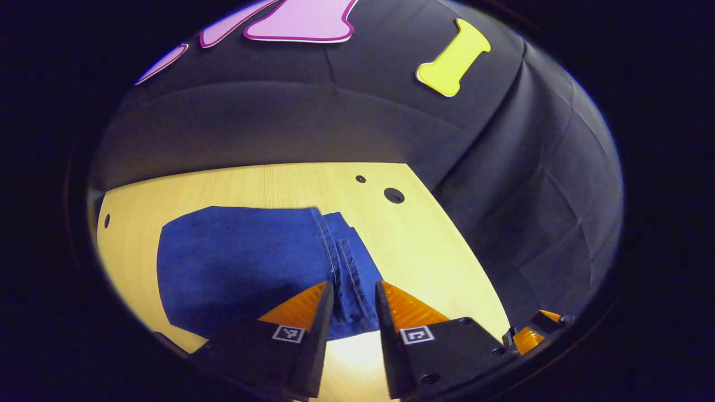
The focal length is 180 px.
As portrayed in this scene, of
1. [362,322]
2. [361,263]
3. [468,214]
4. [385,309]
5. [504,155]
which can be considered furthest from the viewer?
[468,214]

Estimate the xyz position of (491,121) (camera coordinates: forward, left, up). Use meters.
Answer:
(0.451, -0.499, 0.349)

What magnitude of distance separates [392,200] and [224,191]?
394mm

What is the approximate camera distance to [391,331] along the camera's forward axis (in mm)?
70

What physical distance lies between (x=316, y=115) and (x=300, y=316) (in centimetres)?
35.0

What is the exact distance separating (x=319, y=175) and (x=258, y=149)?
0.532 ft

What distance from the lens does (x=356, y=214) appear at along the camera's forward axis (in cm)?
37.0

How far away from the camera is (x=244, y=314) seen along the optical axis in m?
0.158

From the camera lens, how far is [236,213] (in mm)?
268

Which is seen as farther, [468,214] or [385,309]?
[468,214]

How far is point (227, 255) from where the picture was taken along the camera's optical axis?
0.211m

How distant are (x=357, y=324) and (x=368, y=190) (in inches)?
13.07

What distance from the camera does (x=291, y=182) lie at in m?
0.380

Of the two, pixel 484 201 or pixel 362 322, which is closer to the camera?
pixel 362 322

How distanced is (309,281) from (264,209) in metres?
0.169

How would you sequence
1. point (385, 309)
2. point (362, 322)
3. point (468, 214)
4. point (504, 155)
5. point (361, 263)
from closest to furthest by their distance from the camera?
point (385, 309) → point (362, 322) → point (361, 263) → point (504, 155) → point (468, 214)

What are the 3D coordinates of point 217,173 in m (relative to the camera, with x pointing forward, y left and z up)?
(0.323, 0.329, 0.084)

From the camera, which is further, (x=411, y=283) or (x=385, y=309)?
(x=411, y=283)

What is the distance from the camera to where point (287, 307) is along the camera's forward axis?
0.099 metres

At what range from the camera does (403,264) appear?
0.315 metres

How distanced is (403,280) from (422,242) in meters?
0.117

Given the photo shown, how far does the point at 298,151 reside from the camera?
1.232 ft

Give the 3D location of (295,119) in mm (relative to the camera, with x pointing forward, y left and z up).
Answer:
(291, 117, 184)
